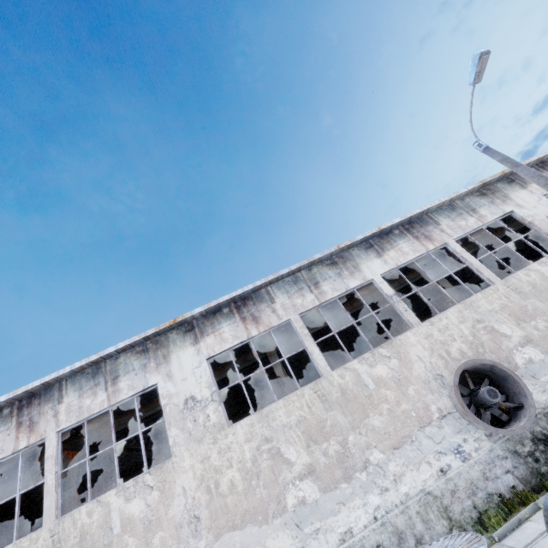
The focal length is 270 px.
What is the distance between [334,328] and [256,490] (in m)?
14.4

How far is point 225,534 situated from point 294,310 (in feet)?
24.1

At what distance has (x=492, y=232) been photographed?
16391 millimetres

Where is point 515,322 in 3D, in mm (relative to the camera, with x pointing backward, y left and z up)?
(-10367, -9120, -1830)

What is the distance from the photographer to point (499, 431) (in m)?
8.00

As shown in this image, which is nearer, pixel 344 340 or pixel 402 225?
pixel 402 225

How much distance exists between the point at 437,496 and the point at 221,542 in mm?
6286

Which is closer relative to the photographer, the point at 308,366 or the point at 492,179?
the point at 492,179

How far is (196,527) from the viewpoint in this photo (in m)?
7.96

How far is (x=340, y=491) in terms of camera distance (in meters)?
8.09

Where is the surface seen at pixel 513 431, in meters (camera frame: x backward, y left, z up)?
(-7.96, -6.96, -4.57)

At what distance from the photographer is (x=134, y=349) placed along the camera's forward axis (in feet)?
37.1

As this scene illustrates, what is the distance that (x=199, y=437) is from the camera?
926 centimetres

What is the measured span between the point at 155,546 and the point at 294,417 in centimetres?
522

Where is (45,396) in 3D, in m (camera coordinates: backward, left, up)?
(-10.59, 8.82, -4.75)

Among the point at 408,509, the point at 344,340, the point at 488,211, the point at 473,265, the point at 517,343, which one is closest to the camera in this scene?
the point at 408,509

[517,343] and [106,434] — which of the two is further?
[106,434]

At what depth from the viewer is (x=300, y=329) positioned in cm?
1109

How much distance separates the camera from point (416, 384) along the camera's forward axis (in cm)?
950

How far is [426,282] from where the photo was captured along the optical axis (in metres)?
23.2

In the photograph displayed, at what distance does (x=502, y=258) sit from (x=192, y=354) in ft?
105

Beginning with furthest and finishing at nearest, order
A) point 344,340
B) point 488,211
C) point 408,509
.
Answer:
1. point 344,340
2. point 488,211
3. point 408,509

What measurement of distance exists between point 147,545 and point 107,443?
1370 centimetres
